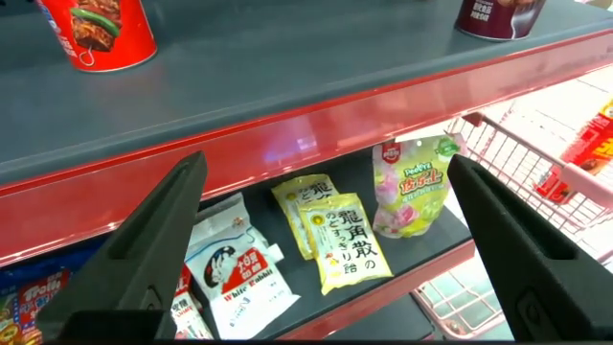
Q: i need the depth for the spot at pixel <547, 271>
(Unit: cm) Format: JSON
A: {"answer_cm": 7.6}
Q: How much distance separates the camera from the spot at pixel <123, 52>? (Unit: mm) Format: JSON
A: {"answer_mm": 244}
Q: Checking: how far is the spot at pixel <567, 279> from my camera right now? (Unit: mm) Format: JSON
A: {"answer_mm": 73}
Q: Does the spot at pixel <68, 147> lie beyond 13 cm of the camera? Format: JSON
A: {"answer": true}
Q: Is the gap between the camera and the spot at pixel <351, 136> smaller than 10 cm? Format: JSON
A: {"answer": false}
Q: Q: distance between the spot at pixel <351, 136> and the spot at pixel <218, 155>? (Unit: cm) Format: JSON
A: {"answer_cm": 9.2}
